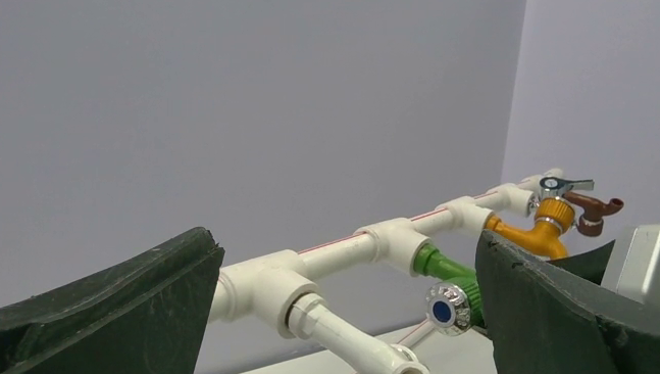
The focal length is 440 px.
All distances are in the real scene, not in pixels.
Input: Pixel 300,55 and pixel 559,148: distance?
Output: 23.4 in
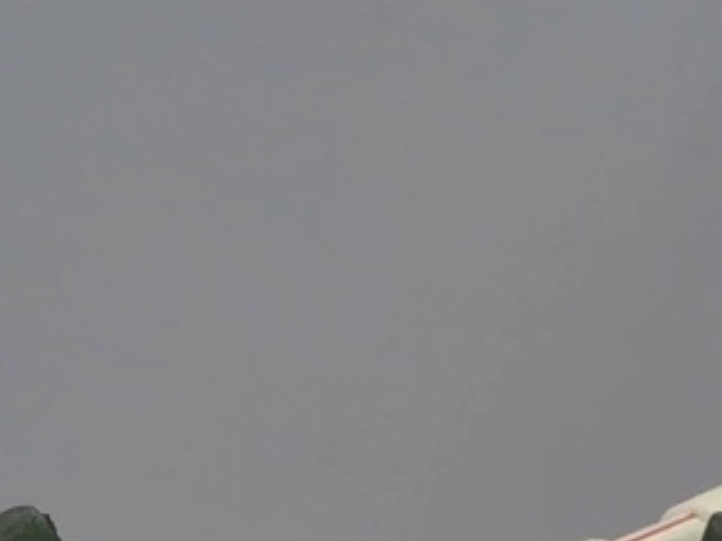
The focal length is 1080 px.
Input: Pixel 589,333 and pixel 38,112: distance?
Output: 18.3 in
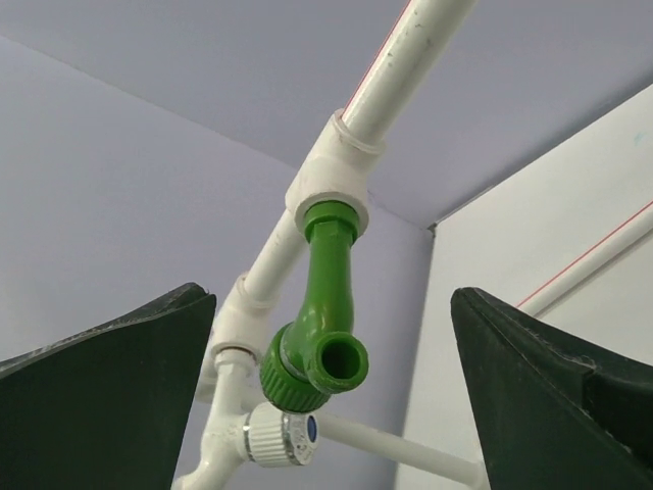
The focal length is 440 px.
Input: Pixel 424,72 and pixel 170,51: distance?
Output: 25.4 in
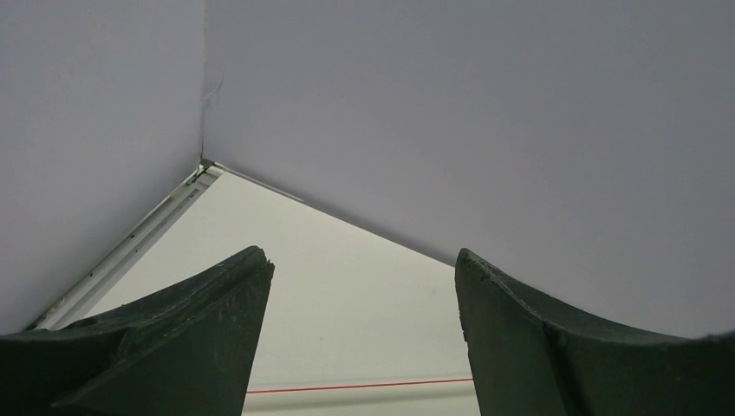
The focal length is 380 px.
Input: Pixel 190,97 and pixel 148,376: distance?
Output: 24.4 in
